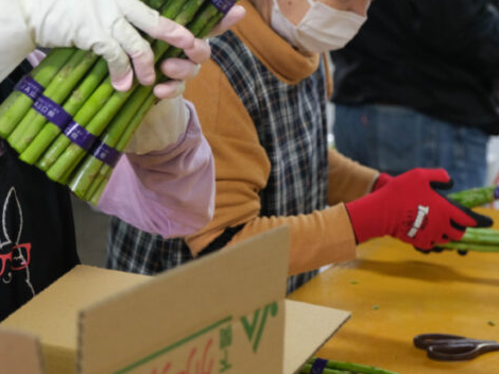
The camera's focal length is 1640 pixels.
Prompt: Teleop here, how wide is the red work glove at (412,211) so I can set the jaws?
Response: 9 centimetres

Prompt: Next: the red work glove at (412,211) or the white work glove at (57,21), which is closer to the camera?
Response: the white work glove

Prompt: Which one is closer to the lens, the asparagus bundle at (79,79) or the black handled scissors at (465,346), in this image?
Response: the asparagus bundle

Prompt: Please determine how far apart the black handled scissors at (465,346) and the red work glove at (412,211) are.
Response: 24 centimetres

